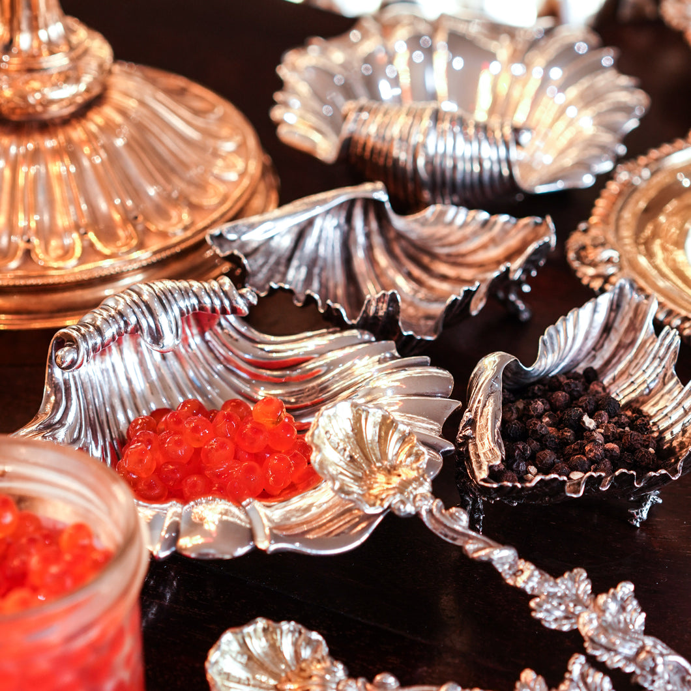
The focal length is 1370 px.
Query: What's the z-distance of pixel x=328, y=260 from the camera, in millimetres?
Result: Approximately 356 millimetres.
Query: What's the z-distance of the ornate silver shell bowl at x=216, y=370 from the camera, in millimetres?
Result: Approximately 316 millimetres.
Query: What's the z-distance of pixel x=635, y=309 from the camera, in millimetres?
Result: Approximately 324 millimetres.
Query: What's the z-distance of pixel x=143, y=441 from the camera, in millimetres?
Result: Approximately 294 millimetres.
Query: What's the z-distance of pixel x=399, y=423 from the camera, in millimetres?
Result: Approximately 284 millimetres.
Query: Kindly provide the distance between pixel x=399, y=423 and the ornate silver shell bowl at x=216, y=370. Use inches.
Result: About 2.1 inches.
